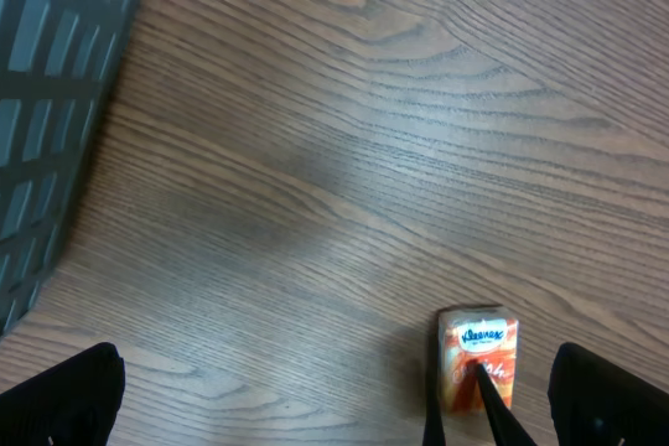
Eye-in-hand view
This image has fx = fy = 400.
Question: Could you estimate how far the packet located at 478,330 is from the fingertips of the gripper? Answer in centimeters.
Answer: 22 centimeters

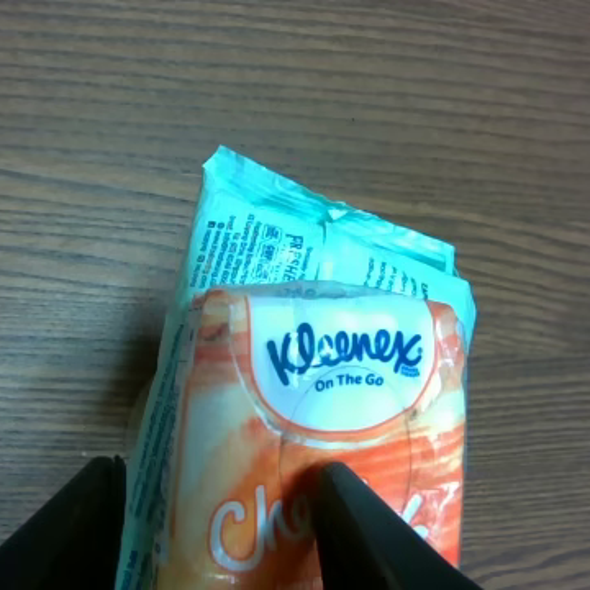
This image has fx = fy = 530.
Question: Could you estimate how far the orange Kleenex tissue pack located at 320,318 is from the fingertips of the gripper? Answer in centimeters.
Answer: 3 centimeters

